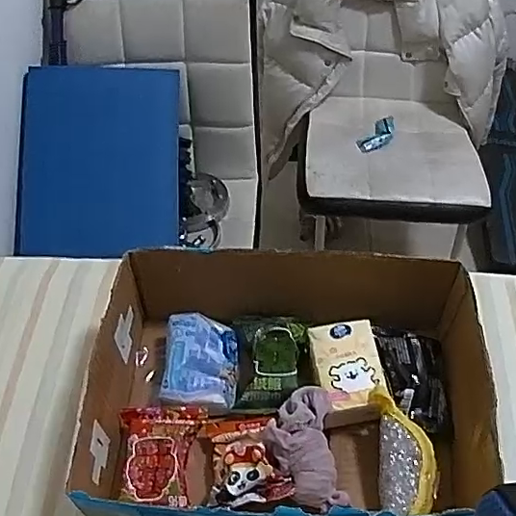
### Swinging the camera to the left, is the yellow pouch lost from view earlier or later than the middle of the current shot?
earlier

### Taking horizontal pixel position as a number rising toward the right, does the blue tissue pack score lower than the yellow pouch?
yes

